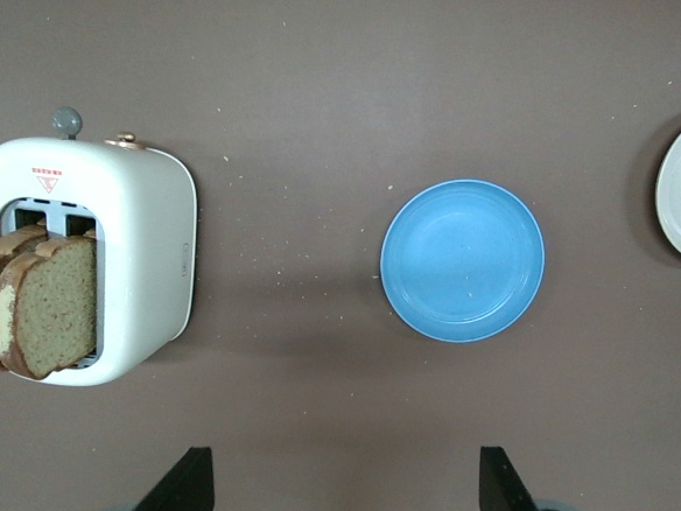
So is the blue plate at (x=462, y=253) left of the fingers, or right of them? Right.
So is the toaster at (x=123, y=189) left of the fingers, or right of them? Left.
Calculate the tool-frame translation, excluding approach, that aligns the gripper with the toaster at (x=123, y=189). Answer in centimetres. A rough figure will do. Left by 21 centimetres and up by 12 centimetres.
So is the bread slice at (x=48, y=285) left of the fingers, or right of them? Left.
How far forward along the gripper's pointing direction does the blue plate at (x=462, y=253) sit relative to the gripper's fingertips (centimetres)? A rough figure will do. Around 40 centimetres.
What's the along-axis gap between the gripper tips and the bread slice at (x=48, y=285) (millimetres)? Around 193 millimetres.
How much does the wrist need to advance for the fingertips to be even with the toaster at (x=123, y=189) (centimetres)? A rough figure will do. Around 23 centimetres.
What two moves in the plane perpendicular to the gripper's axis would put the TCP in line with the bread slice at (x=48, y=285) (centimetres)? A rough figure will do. Left by 25 centimetres and up by 5 centimetres.
